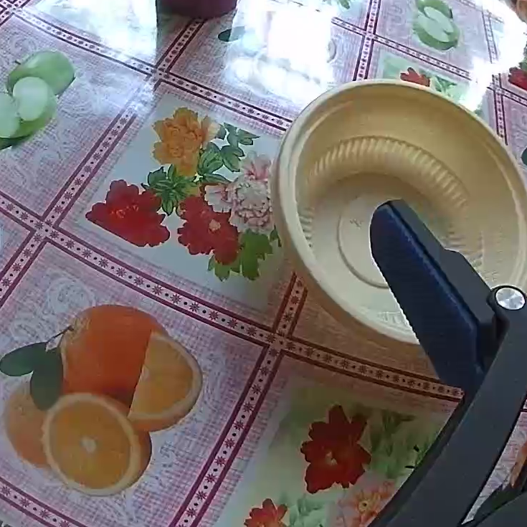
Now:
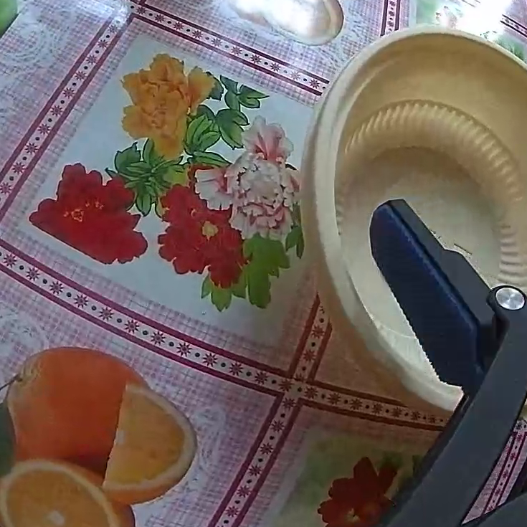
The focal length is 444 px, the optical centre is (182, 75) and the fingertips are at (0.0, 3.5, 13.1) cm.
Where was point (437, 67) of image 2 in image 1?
[387, 110]
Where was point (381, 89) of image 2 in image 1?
[339, 127]
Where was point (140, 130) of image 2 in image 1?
[165, 158]
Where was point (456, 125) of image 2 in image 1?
[407, 155]
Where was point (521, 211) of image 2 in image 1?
[467, 221]
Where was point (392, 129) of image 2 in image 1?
[353, 158]
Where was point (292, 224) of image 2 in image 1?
[275, 223]
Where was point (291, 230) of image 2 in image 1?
[274, 228]
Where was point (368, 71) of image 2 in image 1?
[323, 111]
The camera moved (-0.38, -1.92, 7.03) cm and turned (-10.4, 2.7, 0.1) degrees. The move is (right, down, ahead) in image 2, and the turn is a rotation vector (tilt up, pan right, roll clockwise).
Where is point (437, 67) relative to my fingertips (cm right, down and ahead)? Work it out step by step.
In image 1: (387, 110)
Lens distortion: too large to triangulate
Depth ≈ 15.7 cm
Right of the camera ≈ 10.3 cm
Down from the camera ≈ -0.3 cm
From the fingertips = (right, down, depth) - fingertips = (10.3, -0.3, 15.7) - (0.0, 3.5, 13.1) = (10.3, -3.8, 2.6) cm
Between the fingers? no
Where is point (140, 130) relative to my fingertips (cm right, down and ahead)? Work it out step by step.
In image 1: (165, 158)
Lens distortion: small
Corrected for the turn = (165, 158) rotated by (10.4, -2.7, -0.1) degrees = (144, 77)
Parallax in y = 77 - 130 = -53 px
Pixels from centre = 77 - 75 = 2 px
Depth = (focal length * move down - pixels from centre * move ahead) / parallax = (444 * (-1.92) - 2 * 7.03) / (-53) = (-852.48 - 14.06) / (-53) = -866.54 / (-53) = 16.3 cm
Right of the camera = (x - centre x) * depth / focal length = (140 - 182) * 16.3 / 444 = -1.5 cm
Down from the camera = (y - centre y) * depth / focal length = (130 - 75) * 16.3 / 444 = 2.0 cm
From the fingertips = (right, down, depth) - fingertips = (-1.5, 2.0, 16.3) - (0.0, 3.5, 13.1) = (-1.5, -1.5, 3.2) cm
Between the fingers? no
